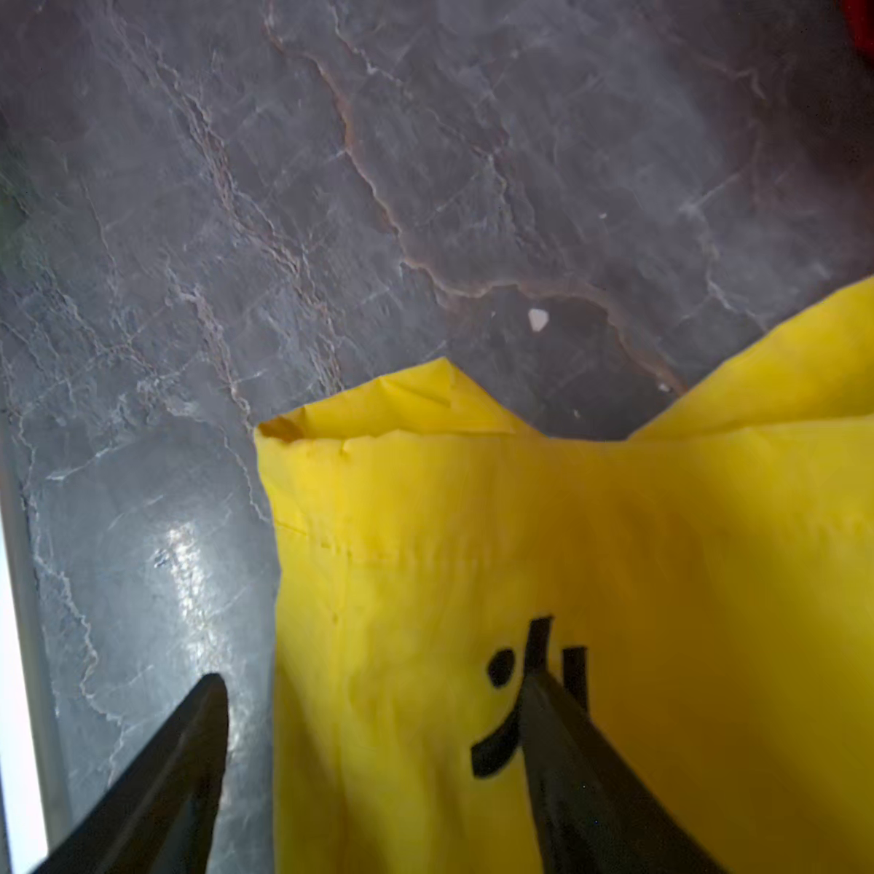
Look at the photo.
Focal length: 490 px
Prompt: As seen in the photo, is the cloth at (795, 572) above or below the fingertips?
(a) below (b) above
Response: b

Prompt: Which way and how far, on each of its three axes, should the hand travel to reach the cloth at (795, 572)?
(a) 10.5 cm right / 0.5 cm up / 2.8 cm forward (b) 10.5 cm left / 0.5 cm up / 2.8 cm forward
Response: a

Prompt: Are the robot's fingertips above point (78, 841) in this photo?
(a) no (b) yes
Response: b

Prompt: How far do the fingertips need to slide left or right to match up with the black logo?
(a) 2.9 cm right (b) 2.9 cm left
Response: a

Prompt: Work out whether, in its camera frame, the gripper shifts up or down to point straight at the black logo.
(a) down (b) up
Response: a

